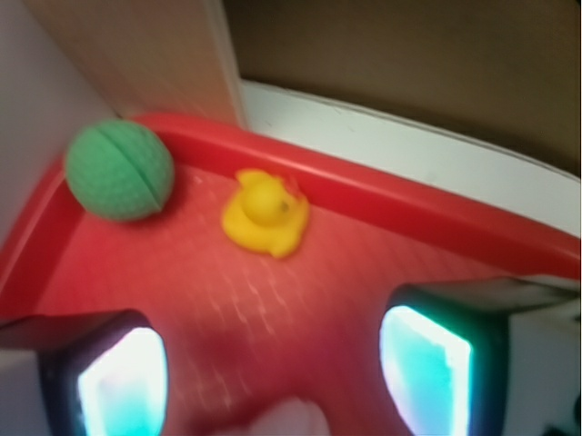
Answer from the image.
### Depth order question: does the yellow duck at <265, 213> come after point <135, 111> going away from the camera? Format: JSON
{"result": false}

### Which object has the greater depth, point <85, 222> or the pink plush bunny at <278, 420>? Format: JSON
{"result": "point <85, 222>"}

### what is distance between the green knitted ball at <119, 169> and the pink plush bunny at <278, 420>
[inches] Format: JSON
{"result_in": 3.9}

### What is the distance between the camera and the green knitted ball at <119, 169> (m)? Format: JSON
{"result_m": 0.105}

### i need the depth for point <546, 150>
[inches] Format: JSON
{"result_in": 5.3}

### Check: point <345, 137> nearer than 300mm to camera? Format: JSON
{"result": true}

